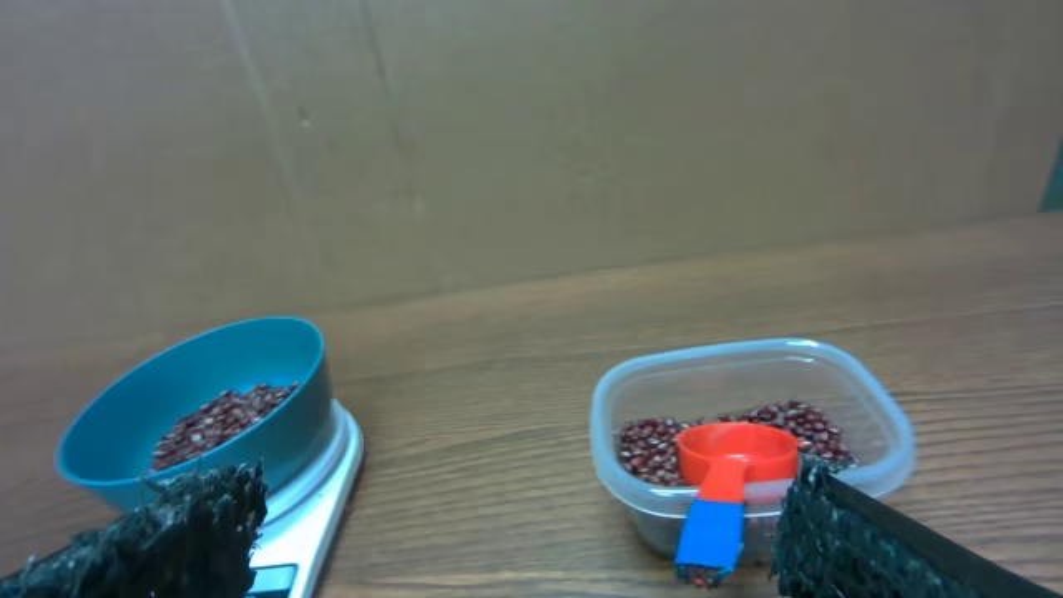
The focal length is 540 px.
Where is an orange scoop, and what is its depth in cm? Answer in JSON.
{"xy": [748, 442], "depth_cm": 30.4}
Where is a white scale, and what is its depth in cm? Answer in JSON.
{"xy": [308, 504], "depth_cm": 35.8}
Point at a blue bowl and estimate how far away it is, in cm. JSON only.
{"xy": [268, 349], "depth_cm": 43.6}
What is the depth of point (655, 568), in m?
0.30
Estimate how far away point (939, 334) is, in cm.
42.4
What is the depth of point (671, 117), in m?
0.55
